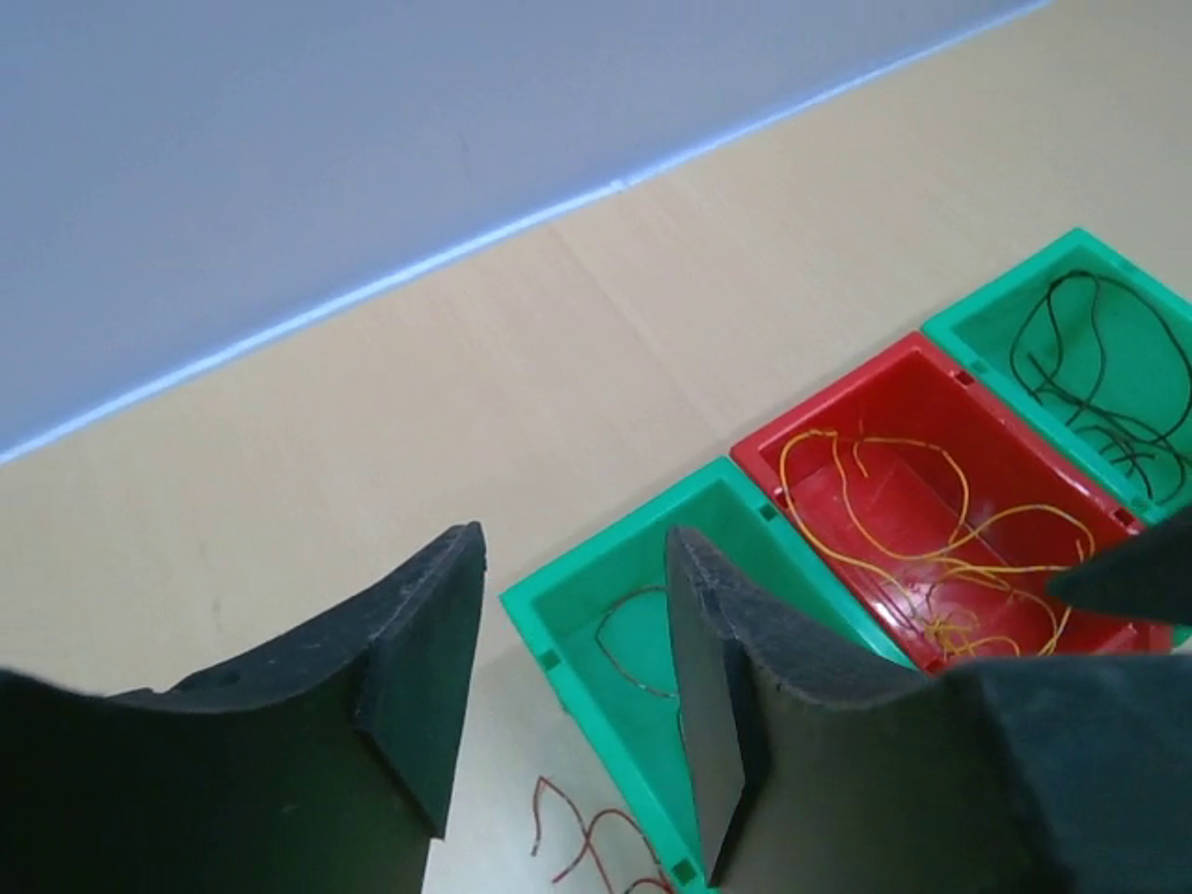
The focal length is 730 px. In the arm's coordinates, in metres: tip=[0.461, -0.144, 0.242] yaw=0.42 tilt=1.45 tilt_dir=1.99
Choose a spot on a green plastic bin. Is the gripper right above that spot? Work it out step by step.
Green plastic bin: pixel (555, 606)
Going straight down, the gripper lands at: (608, 709)
Offset right in the picture ≈ -0.023 m
Offset up in the picture ≈ 0.049 m
Picture right, in the arm's axes = (cos(yaw), sin(yaw)) = (cos(0.42), sin(0.42)) = (0.913, 0.408)
Picture up, in the arm's axes = (-sin(yaw), cos(yaw)) = (-0.408, 0.913)
Move = offset right × picture right + offset up × picture up = -0.023 × (0.913, 0.408) + 0.049 × (-0.408, 0.913) = (-0.041, 0.035) m
Goal = tip + move = (0.461, -0.144) + (-0.041, 0.035) = (0.420, -0.109) m
Length of the move = √((-0.041)² + 0.035²) = 0.054 m
Lined up (within 0.02 m)? 0.054 ≥ 0.02, so no
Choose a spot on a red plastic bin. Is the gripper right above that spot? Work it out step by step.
Red plastic bin: pixel (913, 395)
Going straight down, the gripper lands at: (608, 709)
Offset right in the picture ≈ 0.157 m
Offset up in the picture ≈ 0.155 m
Picture right, in the arm's axes = (cos(yaw), sin(yaw)) = (cos(0.42), sin(0.42)) = (0.913, 0.408)
Picture up, in the arm's axes = (-sin(yaw), cos(yaw)) = (-0.408, 0.913)
Move = offset right × picture right + offset up × picture up = 0.157 × (0.913, 0.408) + 0.155 × (-0.408, 0.913) = (0.080, 0.206) m
Goal = tip + move = (0.461, -0.144) + (0.080, 0.206) = (0.541, 0.062) m
Length of the move = √(0.080² + 0.206²) = 0.221 m
Lined up (within 0.02 m)? 0.221 ≥ 0.02, so no
